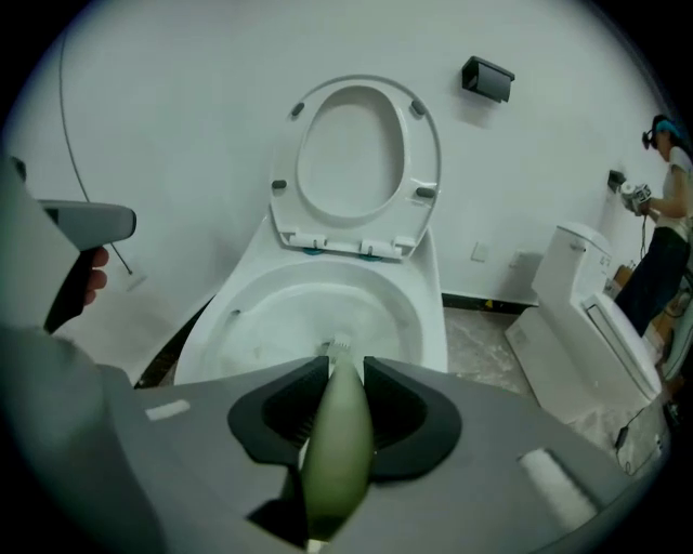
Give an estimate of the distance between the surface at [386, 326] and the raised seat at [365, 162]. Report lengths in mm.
329 mm
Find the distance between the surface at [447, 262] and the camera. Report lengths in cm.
It's 64.0 cm away.
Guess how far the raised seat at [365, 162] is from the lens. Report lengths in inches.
Depth: 11.6 in.
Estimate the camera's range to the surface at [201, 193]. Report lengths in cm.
Close to 51.2 cm.
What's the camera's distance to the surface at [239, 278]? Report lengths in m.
Depth: 0.269 m.
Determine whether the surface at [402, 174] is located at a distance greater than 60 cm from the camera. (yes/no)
No.
